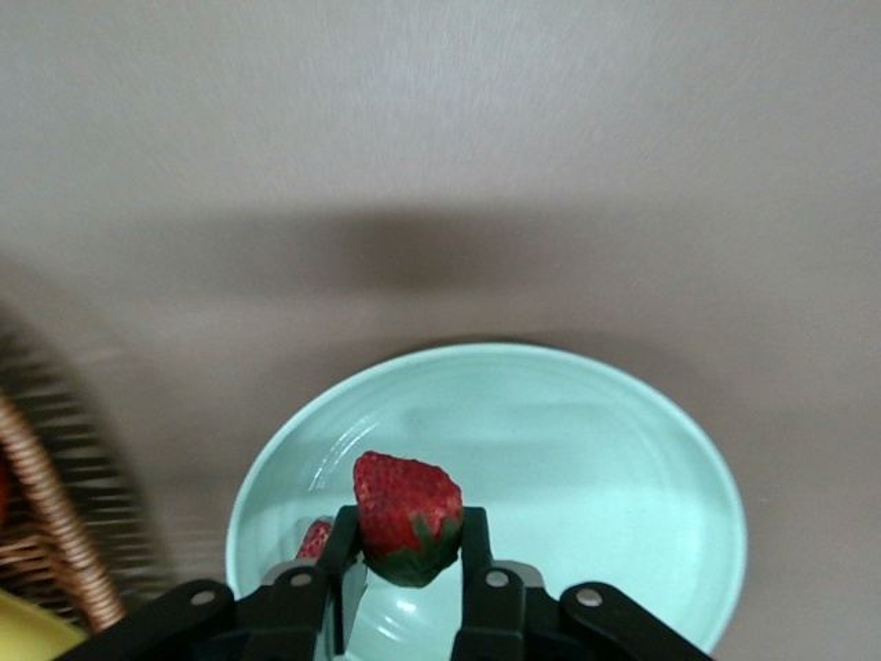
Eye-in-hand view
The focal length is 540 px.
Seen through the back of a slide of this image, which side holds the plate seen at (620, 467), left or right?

left

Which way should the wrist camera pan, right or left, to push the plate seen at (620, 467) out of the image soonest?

left

